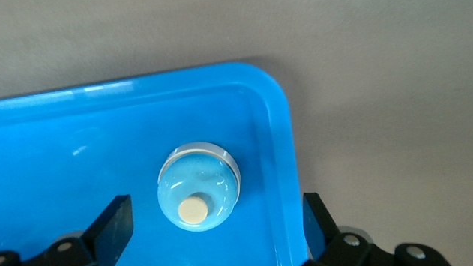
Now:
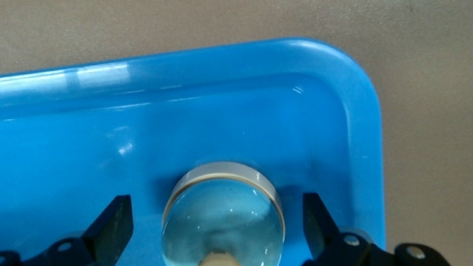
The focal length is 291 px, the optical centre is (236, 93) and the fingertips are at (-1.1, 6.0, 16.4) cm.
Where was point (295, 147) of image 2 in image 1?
[241, 129]
